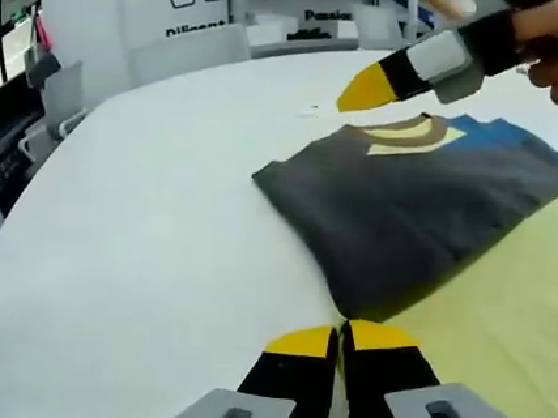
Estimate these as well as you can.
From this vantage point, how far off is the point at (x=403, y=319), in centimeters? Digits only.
11.6
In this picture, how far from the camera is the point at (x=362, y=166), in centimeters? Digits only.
21.6
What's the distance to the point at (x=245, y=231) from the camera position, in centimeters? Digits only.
18.3
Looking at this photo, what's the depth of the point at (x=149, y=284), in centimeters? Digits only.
15.5
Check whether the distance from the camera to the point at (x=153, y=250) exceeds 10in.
no
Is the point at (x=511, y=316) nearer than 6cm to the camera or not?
no
